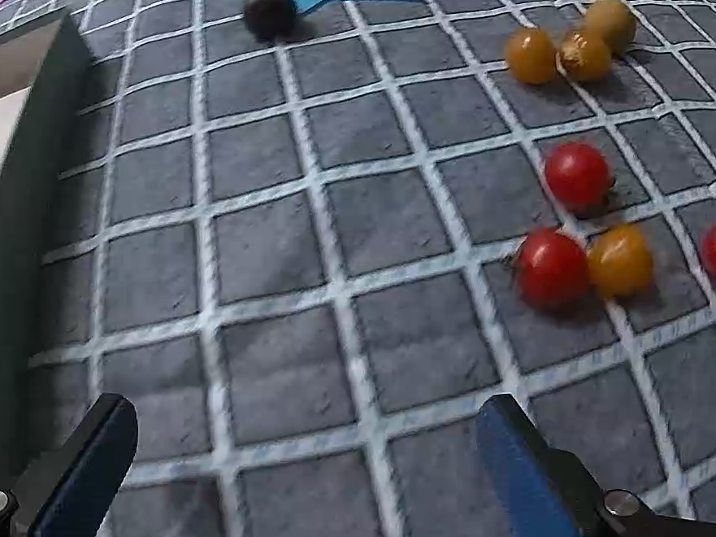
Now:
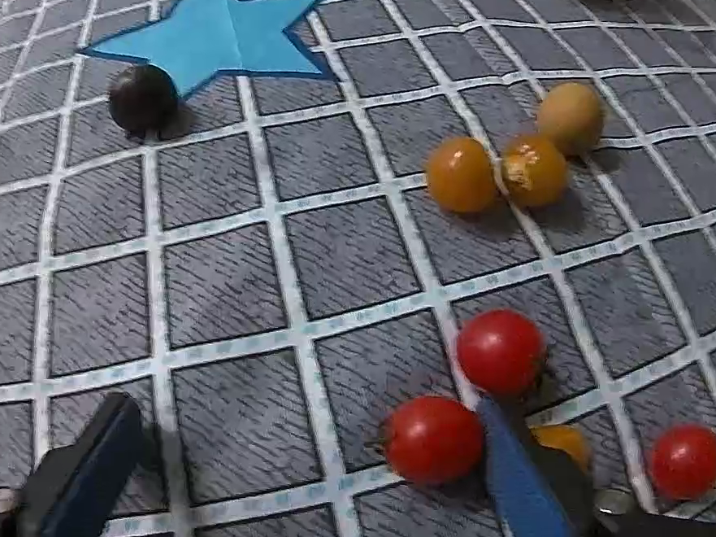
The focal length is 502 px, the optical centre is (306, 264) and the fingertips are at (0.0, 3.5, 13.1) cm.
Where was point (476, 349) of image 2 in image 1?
[558, 168]
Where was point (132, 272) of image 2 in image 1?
[279, 127]
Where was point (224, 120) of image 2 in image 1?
[339, 28]
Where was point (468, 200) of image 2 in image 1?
[538, 73]
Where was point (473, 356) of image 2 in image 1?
[556, 173]
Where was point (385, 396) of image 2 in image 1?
[495, 194]
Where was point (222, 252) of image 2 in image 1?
[353, 110]
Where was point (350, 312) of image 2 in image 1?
[460, 144]
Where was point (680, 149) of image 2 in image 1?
[701, 55]
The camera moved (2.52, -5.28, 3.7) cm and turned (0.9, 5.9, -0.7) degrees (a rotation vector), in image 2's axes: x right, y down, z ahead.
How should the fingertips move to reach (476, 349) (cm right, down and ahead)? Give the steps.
Match in image 1: (558, 168)
Lens distortion: too large to triangulate
Depth ~ 11.3 cm
Right of the camera ~ 4.0 cm
Down from the camera ~ 2.0 cm
From the fingertips = (right, down, depth) - fingertips = (4.0, 2.0, 11.3) - (0.0, 3.5, 13.1) = (4.0, -1.5, -1.8) cm
Between the fingers? no
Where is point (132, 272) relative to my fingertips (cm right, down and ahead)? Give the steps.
Match in image 1: (279, 127)
Lens distortion: small
With the camera's turn undone = (279, 127) rotated by (-0.9, -5.9, 0.7) degrees = (229, 133)
Shift in y = 133 - 272 = -139 px
Pixels from centre = 133 - 264 = -131 px
Depth = (focal length * move down - pixels from centre * move ahead) / shift = (502 * (-5.28) - (-131) * 3.7) / (-139) = (-2650.56 - (-484.7)) / (-139) = -2165.86 / (-139) = 15.6 cm
Right of the camera ~ -5.6 cm
Down from the camera ~ 0.3 cm
From the fingertips = (right, down, depth) - fingertips = (-5.6, 0.3, 15.6) - (0.0, 3.5, 13.1) = (-5.6, -3.2, 2.5) cm
Between the fingers? no
